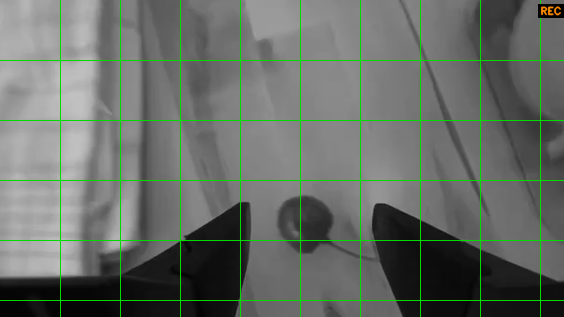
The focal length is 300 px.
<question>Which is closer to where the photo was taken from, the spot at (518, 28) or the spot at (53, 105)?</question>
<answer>the spot at (518, 28)</answer>
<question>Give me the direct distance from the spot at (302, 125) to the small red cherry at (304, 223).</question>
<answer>approximately 0.056m</answer>
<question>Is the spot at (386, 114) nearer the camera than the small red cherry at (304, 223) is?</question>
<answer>no</answer>
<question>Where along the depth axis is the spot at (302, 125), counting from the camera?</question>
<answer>approximately 0.160m</answer>
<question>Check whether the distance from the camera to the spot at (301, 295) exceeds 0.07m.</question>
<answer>yes</answer>
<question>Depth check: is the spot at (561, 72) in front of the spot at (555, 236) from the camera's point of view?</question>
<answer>yes</answer>
